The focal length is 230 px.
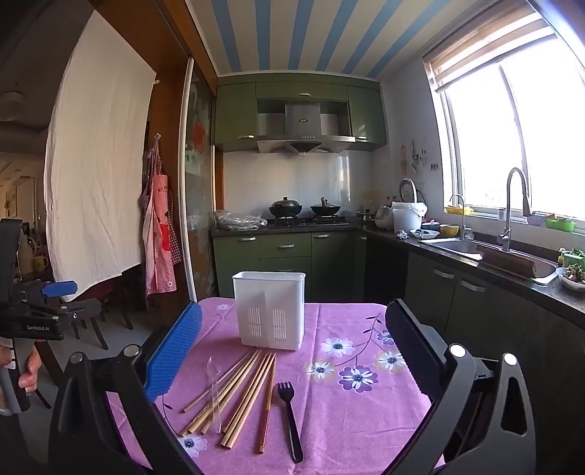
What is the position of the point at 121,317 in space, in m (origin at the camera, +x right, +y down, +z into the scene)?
(-1.740, 0.783, 1.737)

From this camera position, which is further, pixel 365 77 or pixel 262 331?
pixel 365 77

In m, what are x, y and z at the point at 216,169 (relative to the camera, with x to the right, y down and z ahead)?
(-0.755, -0.729, 2.133)

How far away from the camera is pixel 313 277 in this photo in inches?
80.56

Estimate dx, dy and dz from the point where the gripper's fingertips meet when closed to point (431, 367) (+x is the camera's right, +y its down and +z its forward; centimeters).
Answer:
(5.1, 1.0, -6.7)

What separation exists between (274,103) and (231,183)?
3.237ft

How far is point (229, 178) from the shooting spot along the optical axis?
93.01 inches

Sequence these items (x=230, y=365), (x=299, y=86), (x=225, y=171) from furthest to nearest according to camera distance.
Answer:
(x=225, y=171)
(x=299, y=86)
(x=230, y=365)

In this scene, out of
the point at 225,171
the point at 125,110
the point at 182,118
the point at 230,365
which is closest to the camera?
the point at 230,365

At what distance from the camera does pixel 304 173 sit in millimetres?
2423

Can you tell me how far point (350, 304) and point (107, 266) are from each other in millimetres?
1150

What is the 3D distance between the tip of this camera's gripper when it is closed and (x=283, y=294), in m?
0.299

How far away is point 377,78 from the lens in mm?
1860

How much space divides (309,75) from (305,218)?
1.546 m

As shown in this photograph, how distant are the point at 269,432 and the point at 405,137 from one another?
2.297 meters

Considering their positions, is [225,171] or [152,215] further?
[225,171]

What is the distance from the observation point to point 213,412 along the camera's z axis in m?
0.260

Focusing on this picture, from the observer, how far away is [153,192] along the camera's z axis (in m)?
1.240

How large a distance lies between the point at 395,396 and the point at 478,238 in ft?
4.307

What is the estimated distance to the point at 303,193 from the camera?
2.445 m

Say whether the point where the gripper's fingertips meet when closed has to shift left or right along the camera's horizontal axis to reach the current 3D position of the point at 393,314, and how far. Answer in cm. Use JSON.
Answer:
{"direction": "right", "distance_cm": 4.9}

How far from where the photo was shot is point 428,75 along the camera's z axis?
48.62 inches

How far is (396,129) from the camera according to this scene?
191.1 cm

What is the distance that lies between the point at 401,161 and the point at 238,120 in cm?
163.5

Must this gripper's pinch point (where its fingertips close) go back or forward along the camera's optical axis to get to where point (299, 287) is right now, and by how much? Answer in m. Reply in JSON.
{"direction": "forward", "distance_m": 0.290}

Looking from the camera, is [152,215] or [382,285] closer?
[152,215]

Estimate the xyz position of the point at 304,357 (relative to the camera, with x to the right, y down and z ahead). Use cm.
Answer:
(2.8, 23.6, 41.5)
